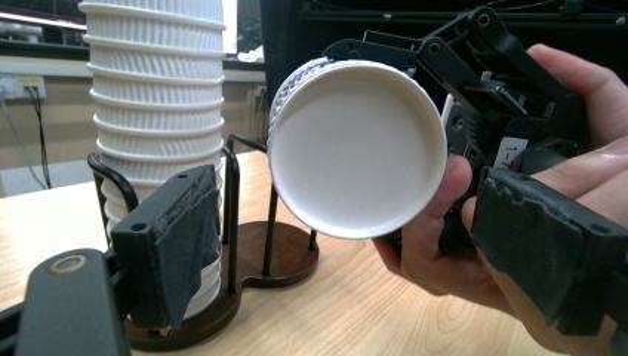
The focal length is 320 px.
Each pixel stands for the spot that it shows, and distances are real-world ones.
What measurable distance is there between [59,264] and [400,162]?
10.3 cm

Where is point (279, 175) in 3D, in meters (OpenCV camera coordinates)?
(-0.013, -0.001, 0.118)

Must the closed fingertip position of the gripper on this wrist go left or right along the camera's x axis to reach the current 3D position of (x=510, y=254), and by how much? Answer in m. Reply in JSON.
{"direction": "right", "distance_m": 0.037}

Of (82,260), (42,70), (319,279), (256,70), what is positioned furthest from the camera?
(256,70)

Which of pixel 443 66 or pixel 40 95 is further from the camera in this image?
pixel 40 95

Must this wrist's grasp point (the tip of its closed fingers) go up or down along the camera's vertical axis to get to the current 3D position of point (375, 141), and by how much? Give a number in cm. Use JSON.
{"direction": "up", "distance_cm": 2.1}

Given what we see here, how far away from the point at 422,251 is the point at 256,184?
395mm

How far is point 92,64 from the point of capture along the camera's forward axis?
7.02 inches

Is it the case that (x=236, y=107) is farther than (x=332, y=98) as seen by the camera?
Yes

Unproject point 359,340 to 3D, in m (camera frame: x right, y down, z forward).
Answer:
(0.036, 0.127, 0.252)

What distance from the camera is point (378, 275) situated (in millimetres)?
335

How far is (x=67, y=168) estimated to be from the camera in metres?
1.354

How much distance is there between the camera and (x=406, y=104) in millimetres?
114

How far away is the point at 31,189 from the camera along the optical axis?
1.277 metres

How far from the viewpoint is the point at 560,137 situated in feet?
0.483

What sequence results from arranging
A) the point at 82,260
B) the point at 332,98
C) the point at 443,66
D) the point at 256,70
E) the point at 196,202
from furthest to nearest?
1. the point at 256,70
2. the point at 443,66
3. the point at 332,98
4. the point at 196,202
5. the point at 82,260

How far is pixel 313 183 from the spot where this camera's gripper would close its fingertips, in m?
0.013

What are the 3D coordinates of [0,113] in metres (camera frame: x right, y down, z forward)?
(-1.105, -0.229, 1.128)

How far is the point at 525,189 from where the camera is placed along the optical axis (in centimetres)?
7.2

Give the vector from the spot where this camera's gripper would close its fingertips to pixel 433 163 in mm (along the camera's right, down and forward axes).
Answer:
(34, -13, 5)

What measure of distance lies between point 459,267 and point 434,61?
0.097m

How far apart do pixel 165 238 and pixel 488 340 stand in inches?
11.47

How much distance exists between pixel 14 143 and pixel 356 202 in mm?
1552

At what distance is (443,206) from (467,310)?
0.212 metres

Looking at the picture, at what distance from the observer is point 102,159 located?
0.646ft

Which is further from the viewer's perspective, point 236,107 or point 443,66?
point 236,107

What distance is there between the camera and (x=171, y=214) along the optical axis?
0.255 feet
